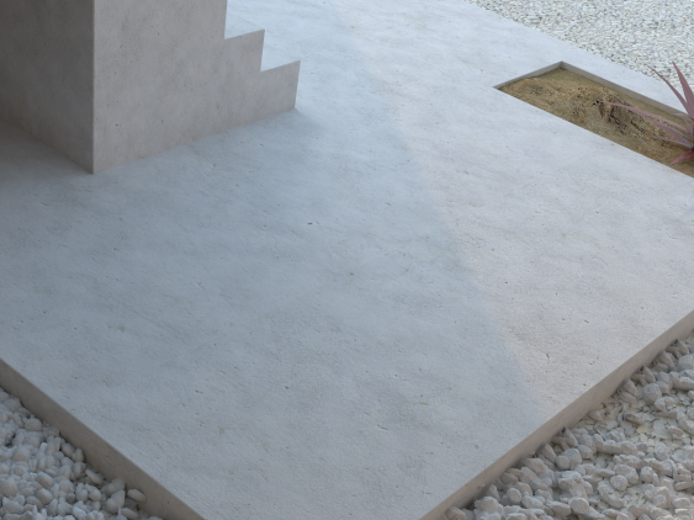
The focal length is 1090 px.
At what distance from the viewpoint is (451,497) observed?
246 cm

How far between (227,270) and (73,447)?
30.9 inches

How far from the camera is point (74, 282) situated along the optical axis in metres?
2.95

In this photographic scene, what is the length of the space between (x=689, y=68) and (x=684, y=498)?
10.8 feet

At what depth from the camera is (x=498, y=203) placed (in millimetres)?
3727

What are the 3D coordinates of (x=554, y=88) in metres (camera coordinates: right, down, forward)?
(0.85, -0.70, 4.67)

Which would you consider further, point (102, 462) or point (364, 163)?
point (364, 163)

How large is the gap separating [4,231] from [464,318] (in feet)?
4.36

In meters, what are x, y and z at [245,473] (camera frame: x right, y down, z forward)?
(-0.23, 0.48, 2.41)

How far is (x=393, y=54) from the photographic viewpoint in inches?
187

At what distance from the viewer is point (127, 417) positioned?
251 cm

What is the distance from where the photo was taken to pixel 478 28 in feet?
17.0

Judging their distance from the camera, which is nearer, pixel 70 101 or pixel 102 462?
pixel 102 462

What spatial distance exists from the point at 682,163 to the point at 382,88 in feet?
3.90

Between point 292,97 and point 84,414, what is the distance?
1902 millimetres

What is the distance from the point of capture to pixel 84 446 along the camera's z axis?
250 cm

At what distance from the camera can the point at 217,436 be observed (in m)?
2.50

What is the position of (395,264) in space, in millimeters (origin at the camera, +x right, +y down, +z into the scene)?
(143, 15, 3290)

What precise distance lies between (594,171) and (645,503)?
1650 mm

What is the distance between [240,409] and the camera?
2598 millimetres

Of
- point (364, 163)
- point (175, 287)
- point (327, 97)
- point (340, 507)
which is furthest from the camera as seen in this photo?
point (327, 97)

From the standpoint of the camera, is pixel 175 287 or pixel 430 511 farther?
pixel 175 287

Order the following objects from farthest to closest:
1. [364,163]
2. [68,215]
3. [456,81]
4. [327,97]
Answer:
[456,81]
[327,97]
[364,163]
[68,215]
